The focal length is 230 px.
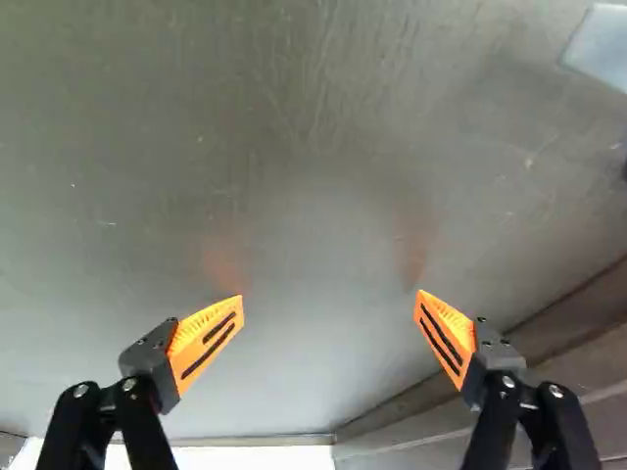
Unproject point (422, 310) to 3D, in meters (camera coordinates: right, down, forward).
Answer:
(0.074, 0.049, 0.173)

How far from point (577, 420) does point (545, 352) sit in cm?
16.7

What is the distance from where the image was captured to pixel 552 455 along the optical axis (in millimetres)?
83

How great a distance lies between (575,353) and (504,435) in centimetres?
17.9

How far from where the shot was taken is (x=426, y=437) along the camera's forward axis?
1.130ft

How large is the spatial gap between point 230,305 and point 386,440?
0.480 meters

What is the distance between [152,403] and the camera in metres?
0.095

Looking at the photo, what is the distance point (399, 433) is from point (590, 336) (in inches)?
14.10

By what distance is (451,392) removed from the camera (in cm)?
30.5

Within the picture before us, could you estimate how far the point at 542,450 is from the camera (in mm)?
91

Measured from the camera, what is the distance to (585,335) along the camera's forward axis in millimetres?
184

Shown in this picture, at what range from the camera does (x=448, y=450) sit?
12.37 inches

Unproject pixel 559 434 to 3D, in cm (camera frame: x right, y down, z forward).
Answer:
(8.9, 7.1, 8.3)

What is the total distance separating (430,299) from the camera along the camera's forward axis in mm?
162

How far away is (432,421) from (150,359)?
1.280 ft

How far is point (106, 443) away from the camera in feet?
0.303

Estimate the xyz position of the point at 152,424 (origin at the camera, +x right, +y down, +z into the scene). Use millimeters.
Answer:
(-64, 68, 86)
